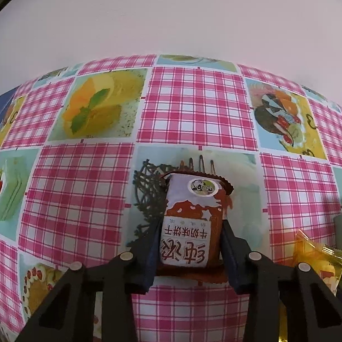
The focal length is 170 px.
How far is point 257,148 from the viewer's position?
0.160m

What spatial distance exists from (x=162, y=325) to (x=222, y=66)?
0.307 m

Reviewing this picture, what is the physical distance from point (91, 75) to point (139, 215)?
21.8cm

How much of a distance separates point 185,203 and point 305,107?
24.8 cm

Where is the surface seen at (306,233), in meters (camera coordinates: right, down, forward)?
(0.131, 0.059, 0.119)

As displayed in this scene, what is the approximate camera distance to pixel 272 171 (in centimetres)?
14.9

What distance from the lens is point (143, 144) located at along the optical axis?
160 mm

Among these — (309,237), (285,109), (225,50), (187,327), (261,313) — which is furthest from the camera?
(225,50)

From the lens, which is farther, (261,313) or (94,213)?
(94,213)

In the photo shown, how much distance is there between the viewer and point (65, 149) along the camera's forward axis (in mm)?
161

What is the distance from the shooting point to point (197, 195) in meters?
0.111

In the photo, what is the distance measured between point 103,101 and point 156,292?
0.670 feet

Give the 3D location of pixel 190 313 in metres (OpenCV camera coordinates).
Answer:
(0.012, 0.107, 0.095)

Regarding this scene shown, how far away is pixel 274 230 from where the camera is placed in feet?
0.404

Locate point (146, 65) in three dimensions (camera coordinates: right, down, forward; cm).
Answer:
(-3.9, -15.2, 20.9)

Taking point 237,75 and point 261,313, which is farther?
point 237,75

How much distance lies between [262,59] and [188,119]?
0.611 ft

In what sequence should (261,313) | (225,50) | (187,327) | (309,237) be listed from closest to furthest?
1. (261,313)
2. (187,327)
3. (309,237)
4. (225,50)

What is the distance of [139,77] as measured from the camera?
19.9 centimetres

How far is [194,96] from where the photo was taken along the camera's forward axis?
0.186 metres

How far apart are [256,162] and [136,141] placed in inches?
4.65

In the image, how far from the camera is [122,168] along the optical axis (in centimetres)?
14.9

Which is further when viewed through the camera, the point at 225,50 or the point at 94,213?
the point at 225,50
